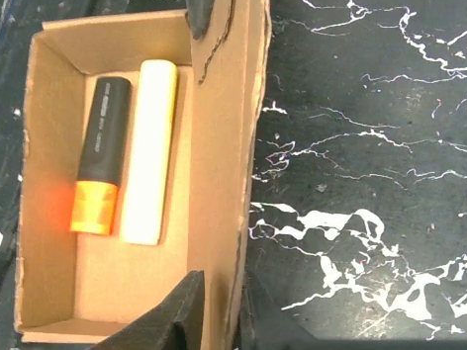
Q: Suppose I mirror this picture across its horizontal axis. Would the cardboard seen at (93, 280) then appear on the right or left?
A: left
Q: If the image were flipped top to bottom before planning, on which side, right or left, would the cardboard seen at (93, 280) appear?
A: left
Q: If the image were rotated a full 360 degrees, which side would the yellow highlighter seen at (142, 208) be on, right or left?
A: left
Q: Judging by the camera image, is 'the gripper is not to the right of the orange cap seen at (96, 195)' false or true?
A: false
